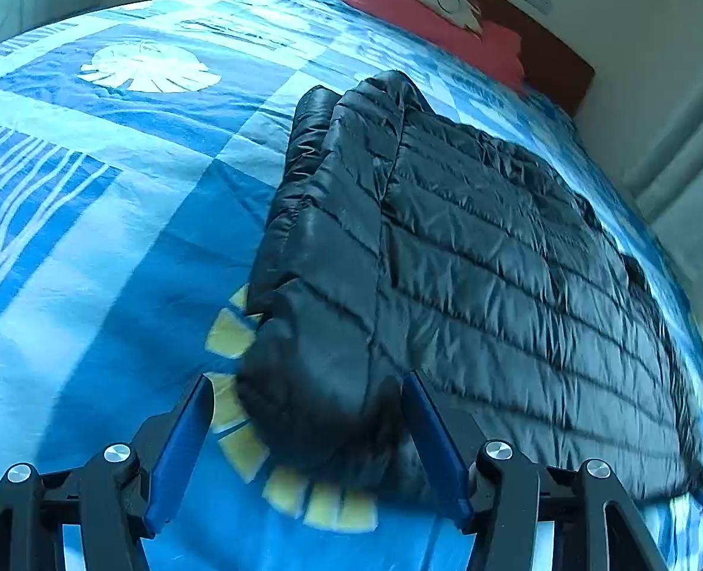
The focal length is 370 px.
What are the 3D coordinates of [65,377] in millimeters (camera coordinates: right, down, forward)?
(-111, 37, 107)

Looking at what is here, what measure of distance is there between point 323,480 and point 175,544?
66mm

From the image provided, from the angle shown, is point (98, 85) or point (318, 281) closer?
point (318, 281)

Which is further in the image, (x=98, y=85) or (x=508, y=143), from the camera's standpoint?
(x=508, y=143)

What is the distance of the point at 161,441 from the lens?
0.073 m

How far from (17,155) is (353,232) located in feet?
0.712

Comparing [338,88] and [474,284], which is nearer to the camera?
[474,284]

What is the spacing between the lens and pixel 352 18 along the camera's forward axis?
0.861 m

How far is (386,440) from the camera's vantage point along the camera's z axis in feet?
0.406

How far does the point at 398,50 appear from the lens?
2.468ft

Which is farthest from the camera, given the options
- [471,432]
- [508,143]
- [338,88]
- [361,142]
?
[338,88]

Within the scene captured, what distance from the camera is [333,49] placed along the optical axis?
530mm

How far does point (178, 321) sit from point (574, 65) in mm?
2159

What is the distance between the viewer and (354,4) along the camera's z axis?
109.1 centimetres

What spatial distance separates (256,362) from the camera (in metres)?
0.118

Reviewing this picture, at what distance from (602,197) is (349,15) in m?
0.899

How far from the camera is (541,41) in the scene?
137.0 cm

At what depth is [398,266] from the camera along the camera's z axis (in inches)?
6.32

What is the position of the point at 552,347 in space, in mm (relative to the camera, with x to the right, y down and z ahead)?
(113, 33, 179)

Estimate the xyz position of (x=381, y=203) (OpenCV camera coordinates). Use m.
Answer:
(0.015, -0.040, 0.177)

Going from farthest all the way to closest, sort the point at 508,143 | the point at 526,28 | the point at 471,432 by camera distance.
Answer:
1. the point at 526,28
2. the point at 508,143
3. the point at 471,432

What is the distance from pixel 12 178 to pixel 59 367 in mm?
131

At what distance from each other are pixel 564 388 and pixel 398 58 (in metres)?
0.743
